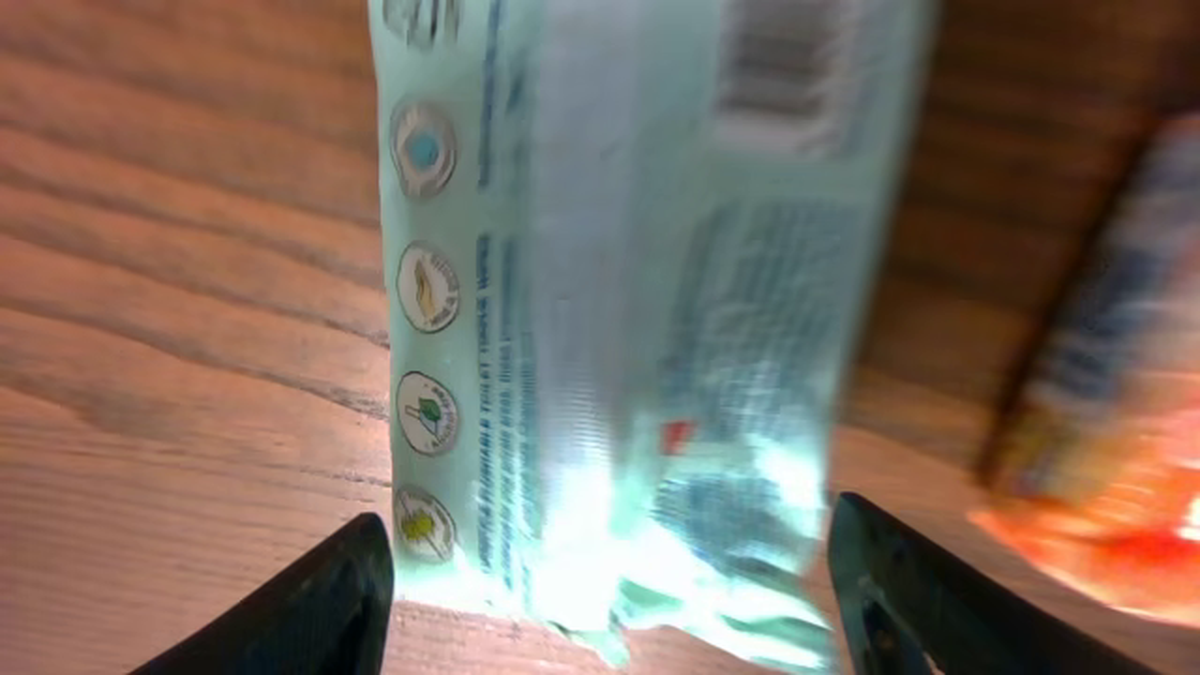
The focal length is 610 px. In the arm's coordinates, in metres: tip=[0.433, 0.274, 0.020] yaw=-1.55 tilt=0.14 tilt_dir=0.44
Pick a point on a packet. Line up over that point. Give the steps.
Packet: at (1094, 479)
Where the gripper would land: (593, 558)
Gap right in the picture ≈ 0.076 m
Gap up in the picture ≈ 0.013 m
Picture right, in the arm's axes = (cos(yaw), sin(yaw)) = (cos(-1.55), sin(-1.55)) = (0.021, -1.000)
Picture up, in the arm's axes = (-sin(yaw), cos(yaw)) = (1.000, 0.021)
Move = gap right * picture right + gap up * picture up = 0.076 * (0.021, -1.000) + 0.013 * (1.000, 0.021) = (0.015, -0.076) m
Goal = tip + move = (0.433, 0.274) + (0.015, -0.076) = (0.448, 0.198) m
Distance to move = sqrt(0.015^2 + (-0.076)^2) = 0.077 m
Lined up already (within 0.02 m)? 0.077 >= 0.02, so no
